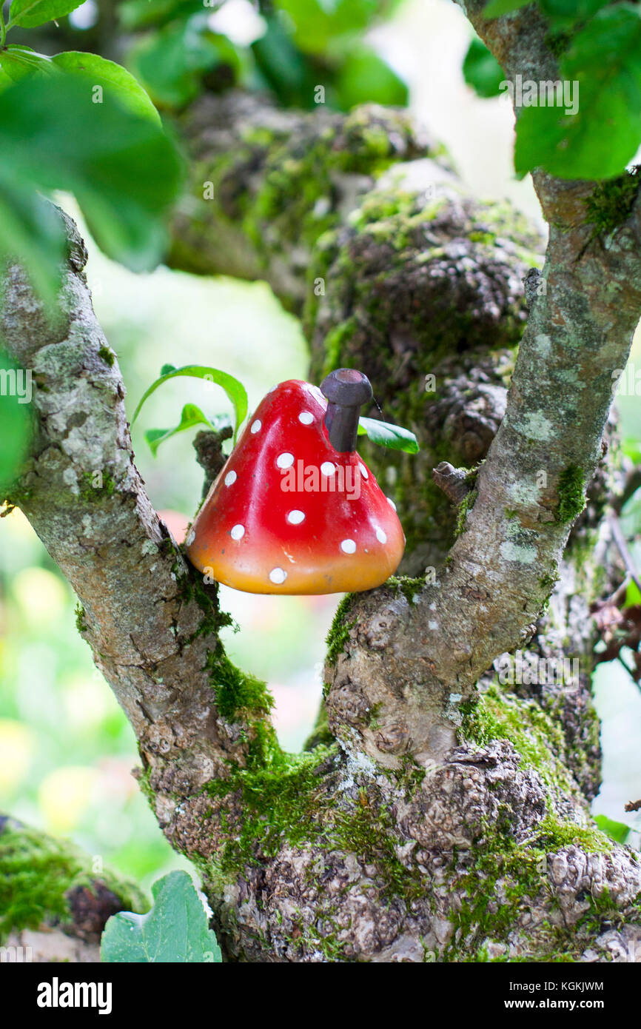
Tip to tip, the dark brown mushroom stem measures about 3.6 centimeters.
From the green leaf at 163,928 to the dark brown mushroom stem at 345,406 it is 25.2 centimeters.
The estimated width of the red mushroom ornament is 10.3 centimeters.
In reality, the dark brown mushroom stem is 1.9 centimeters wide.
